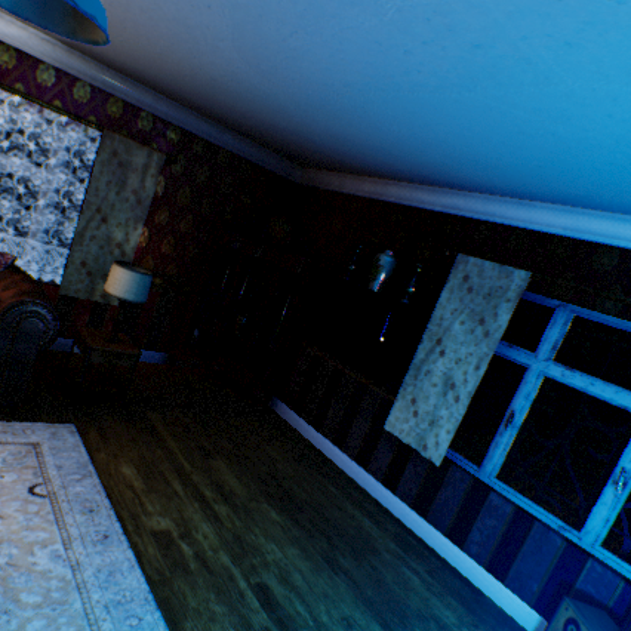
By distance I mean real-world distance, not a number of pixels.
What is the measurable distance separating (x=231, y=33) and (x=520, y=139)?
186cm

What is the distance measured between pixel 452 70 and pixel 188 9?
1.54m

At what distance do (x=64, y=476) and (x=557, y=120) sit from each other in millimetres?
3799

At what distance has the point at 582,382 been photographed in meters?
3.99

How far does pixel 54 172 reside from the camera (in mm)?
4912

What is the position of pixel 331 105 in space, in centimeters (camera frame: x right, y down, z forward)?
(9, -155, 361)

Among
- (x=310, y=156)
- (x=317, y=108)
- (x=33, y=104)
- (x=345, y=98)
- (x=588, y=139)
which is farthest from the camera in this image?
(x=310, y=156)

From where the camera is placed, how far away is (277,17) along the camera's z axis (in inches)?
97.4

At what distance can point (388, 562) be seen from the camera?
394cm

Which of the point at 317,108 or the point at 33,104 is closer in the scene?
the point at 317,108

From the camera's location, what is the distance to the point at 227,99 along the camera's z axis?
4.46m

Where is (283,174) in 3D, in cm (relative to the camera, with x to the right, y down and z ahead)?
(-48, -195, 663)

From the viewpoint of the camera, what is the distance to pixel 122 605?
7.94ft

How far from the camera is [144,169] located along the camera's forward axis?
5.34m

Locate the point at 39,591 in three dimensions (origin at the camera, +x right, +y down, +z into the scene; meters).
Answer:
(-1.44, 1.43, 2.28)

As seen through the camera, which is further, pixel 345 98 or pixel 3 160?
pixel 3 160

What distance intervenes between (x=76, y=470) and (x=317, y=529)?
2016mm

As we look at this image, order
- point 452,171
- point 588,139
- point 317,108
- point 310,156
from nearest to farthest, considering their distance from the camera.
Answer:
point 588,139 → point 317,108 → point 452,171 → point 310,156

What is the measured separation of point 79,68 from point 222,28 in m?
2.73

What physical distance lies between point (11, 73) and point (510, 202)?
15.9ft

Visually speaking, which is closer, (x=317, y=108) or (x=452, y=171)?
(x=317, y=108)

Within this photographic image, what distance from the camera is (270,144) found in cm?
587

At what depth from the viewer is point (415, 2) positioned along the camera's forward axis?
1971mm
